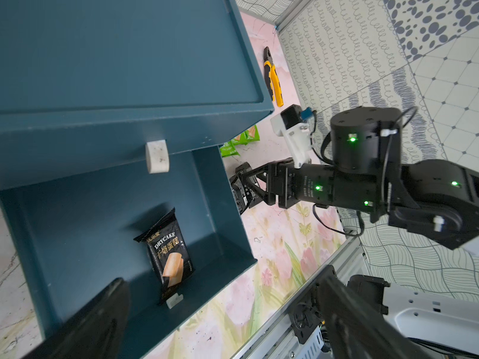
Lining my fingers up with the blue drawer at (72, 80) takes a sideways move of 0.069m to the left.
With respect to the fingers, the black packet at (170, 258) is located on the left.
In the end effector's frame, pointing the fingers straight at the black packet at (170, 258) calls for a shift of 0.061m to the left and 0.091m down.
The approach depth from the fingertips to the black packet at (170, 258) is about 0.099m.
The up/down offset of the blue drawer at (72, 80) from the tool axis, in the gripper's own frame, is 0.083m up.
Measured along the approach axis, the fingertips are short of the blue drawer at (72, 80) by 0.036m.
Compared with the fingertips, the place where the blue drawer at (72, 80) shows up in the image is higher.
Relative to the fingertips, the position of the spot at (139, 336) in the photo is lower.
